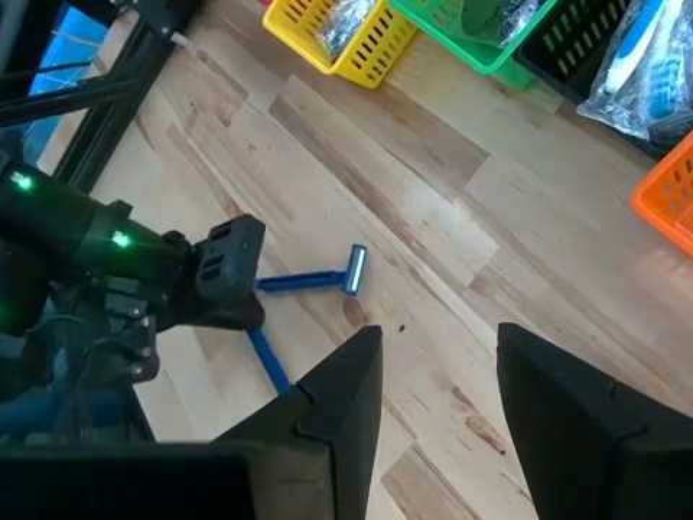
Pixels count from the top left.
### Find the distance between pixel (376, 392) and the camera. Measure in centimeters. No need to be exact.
9

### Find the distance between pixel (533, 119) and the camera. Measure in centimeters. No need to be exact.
30

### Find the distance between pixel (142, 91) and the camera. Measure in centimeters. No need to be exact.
62

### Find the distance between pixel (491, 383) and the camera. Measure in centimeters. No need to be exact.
29

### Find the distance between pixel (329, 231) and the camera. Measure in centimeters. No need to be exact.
39

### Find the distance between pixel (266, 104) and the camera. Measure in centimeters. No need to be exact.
47

